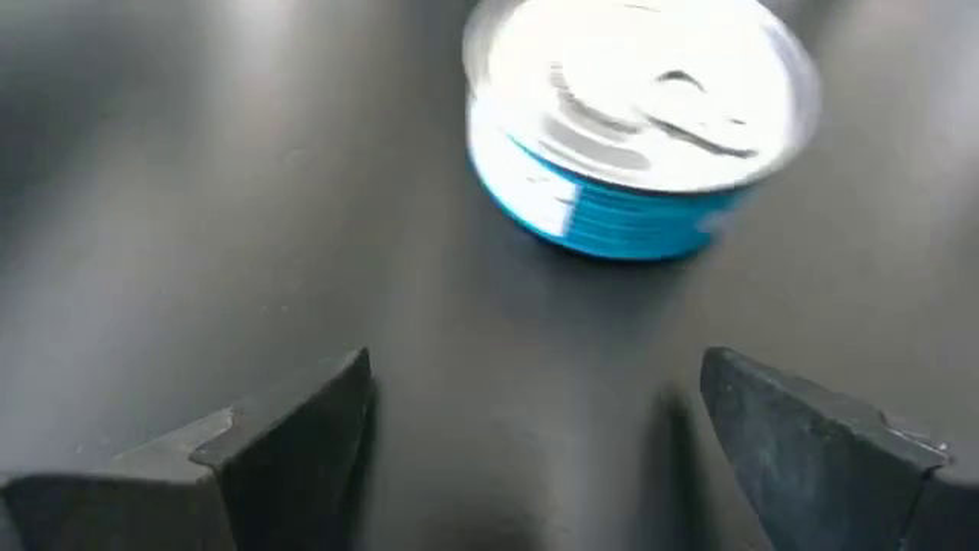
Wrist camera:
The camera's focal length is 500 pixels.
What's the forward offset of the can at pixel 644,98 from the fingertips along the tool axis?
2.2 cm
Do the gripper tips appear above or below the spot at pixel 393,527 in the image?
above
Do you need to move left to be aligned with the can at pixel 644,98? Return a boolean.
false
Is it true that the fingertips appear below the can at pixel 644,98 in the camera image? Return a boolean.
true
